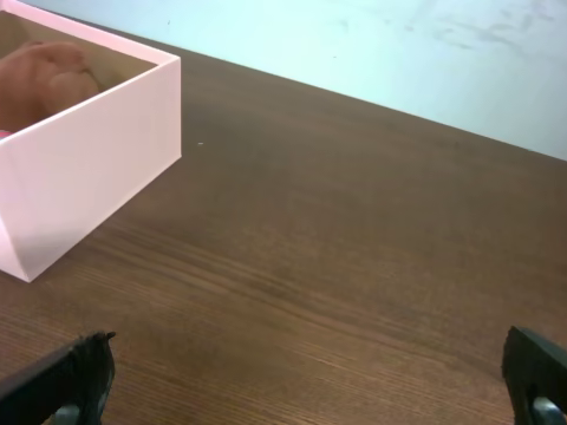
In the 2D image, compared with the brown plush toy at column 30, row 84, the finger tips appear lower.
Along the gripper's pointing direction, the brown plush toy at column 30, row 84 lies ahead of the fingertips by 238 millimetres.
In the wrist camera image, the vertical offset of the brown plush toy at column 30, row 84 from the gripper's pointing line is 38 millimetres up.
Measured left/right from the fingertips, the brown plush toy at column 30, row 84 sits 211 millimetres to the left.
